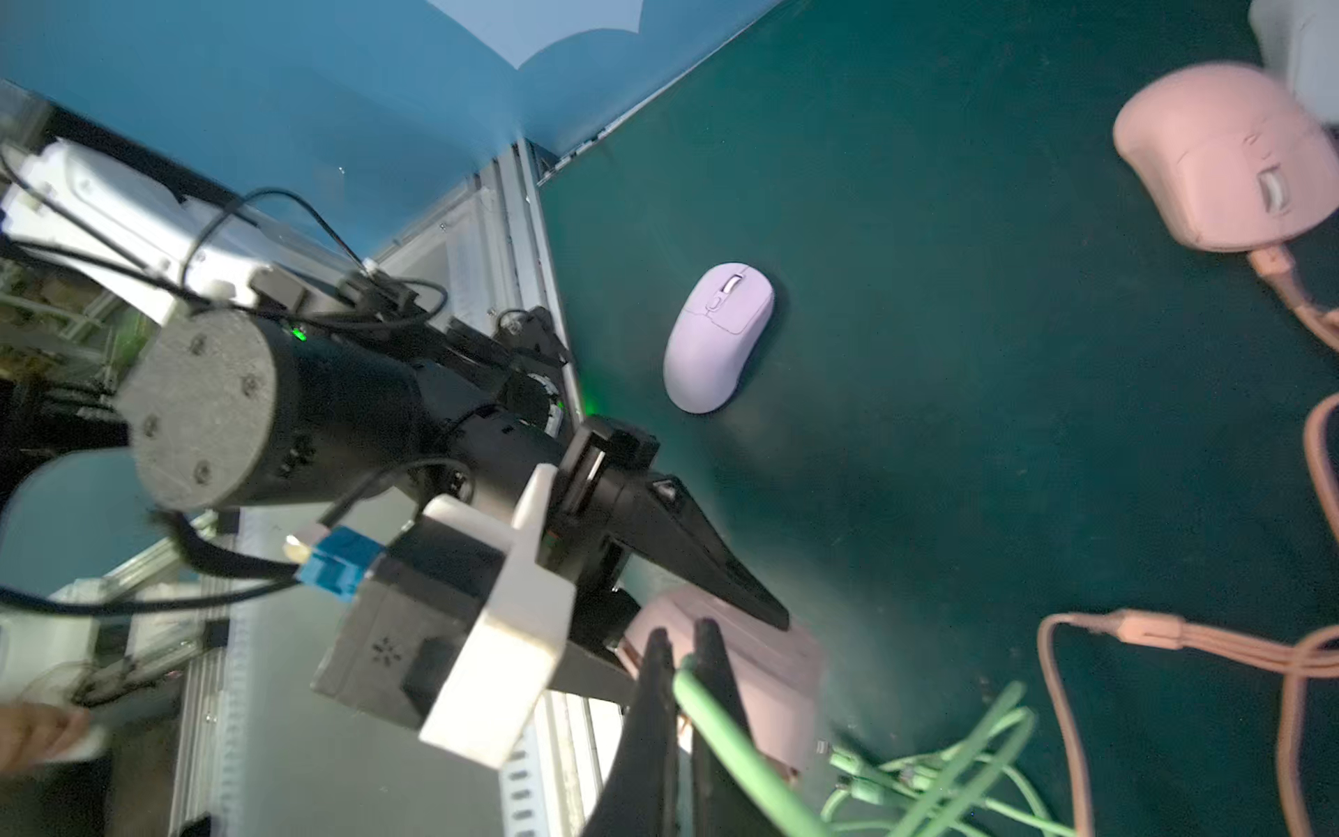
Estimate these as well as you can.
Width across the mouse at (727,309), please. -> About 6.0cm
